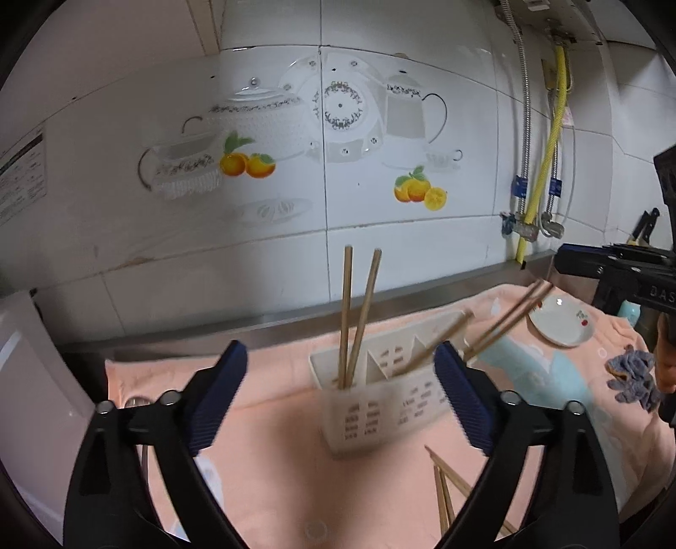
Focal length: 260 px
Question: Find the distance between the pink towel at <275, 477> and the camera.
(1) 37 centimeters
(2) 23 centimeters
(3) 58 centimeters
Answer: (2)

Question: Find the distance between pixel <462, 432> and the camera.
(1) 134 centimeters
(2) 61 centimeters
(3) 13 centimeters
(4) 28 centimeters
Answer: (4)

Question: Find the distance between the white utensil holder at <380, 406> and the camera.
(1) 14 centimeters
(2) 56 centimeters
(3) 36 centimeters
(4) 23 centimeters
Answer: (4)

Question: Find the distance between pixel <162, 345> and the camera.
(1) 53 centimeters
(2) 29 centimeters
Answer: (2)

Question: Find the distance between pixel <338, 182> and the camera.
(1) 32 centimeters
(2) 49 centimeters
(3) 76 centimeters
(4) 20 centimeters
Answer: (1)

